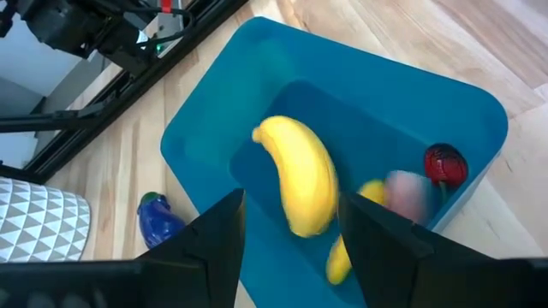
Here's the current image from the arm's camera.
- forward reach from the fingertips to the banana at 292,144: 8.1 cm
